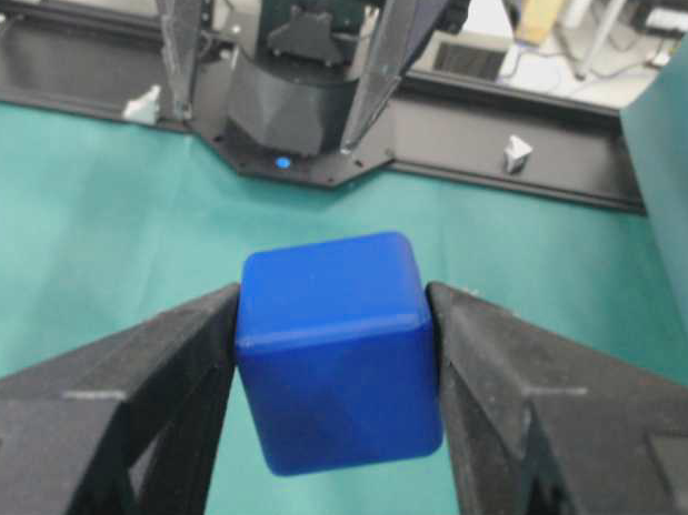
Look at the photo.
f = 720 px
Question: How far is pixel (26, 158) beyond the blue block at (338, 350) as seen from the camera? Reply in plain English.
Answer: My estimate is 18.0 in.

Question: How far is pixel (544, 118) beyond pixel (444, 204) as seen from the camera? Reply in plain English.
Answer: My estimate is 4.4 in.

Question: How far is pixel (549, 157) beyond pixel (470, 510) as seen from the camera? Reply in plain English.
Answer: My estimate is 24.2 in.

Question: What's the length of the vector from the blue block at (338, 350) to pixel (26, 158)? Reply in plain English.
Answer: Roughly 21.1 in in a straight line.

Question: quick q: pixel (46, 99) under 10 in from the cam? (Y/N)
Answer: N.

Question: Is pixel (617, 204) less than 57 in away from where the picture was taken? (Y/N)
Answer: Y.

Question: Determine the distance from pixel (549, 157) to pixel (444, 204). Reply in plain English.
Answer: approx 5.8 in

